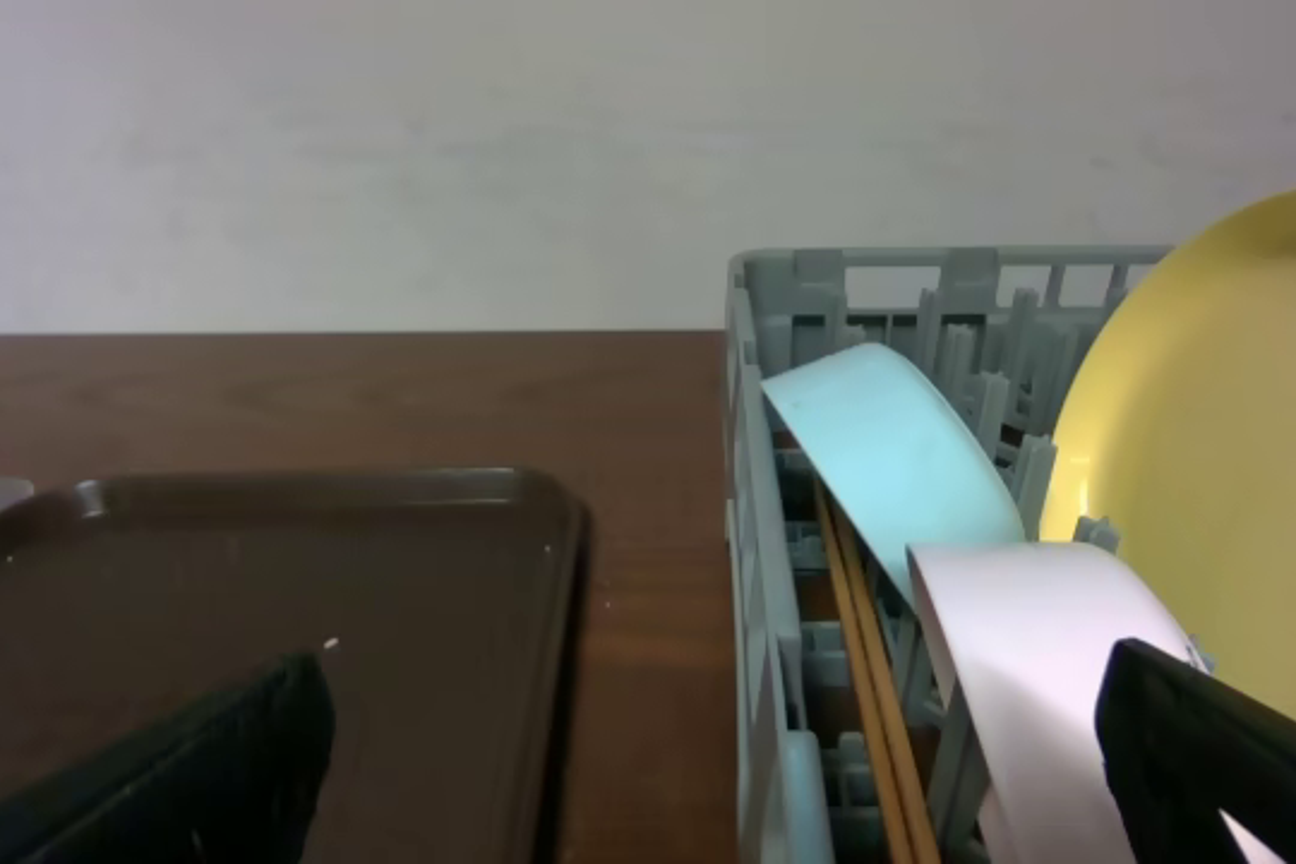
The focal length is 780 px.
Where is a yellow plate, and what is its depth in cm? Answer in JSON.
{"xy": [1282, 457], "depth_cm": 24.6}
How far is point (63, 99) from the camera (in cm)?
53.8
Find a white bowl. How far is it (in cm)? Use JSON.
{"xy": [1030, 649], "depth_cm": 16.0}
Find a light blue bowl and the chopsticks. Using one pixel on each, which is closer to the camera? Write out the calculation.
Light blue bowl: at (901, 433), depth ~ 25.2 cm
Chopsticks: at (862, 661), depth ~ 29.4 cm
Compare the depths: 25.2 < 29.4
Closer: light blue bowl
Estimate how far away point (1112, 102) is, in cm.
53.8
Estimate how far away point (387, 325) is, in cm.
61.4
